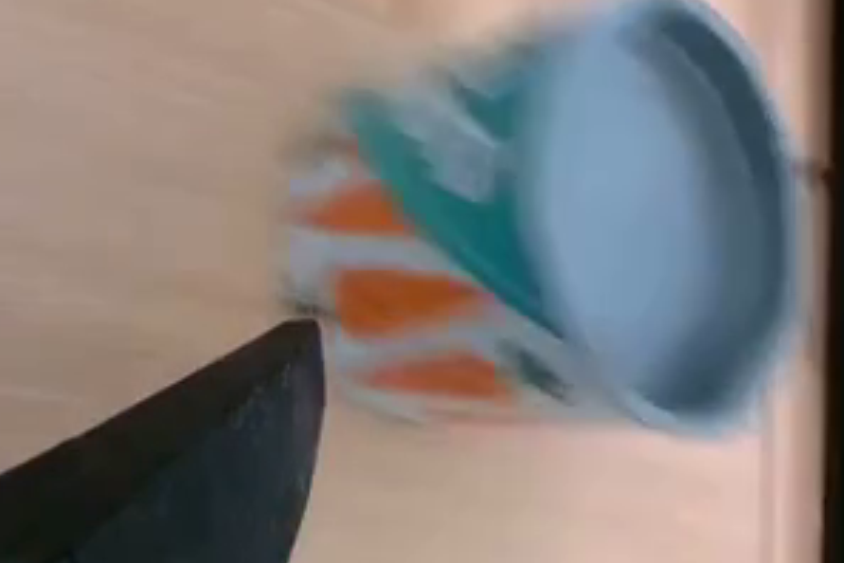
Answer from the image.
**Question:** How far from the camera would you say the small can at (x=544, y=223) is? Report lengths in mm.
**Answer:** 116 mm or so.

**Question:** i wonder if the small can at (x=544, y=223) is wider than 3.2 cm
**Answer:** yes

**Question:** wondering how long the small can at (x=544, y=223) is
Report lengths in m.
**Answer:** around 0.083 m

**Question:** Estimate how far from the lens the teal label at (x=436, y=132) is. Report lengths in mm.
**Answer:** 128 mm from the camera.

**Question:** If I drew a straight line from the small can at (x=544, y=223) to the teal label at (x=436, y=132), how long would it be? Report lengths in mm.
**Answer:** Close to 23 mm.

